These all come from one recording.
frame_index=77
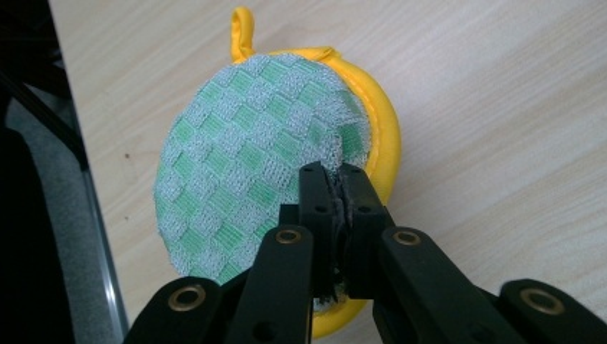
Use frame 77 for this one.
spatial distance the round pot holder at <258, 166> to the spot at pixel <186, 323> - 3.0 inches
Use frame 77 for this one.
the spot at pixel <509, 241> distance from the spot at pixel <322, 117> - 3.9 inches
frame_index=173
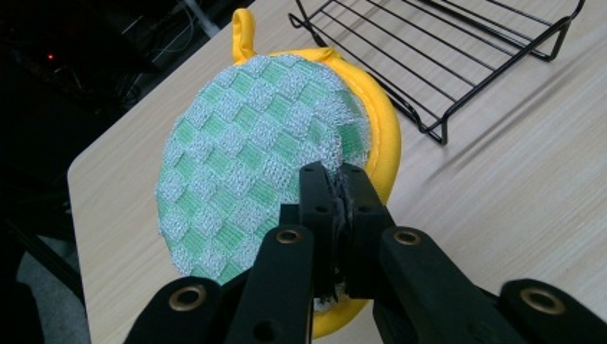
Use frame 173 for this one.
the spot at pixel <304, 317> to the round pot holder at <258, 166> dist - 3.2 inches
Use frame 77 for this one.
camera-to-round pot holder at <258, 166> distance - 4.8 inches
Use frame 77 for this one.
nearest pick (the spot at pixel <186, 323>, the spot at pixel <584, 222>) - The spot at pixel <186, 323>
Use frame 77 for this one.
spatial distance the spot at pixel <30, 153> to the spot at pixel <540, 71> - 58.1 inches
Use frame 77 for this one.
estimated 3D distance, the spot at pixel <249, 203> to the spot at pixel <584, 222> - 5.4 inches
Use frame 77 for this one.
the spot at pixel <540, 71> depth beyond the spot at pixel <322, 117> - 1.3 inches
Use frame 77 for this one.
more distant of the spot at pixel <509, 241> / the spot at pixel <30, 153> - The spot at pixel <30, 153>
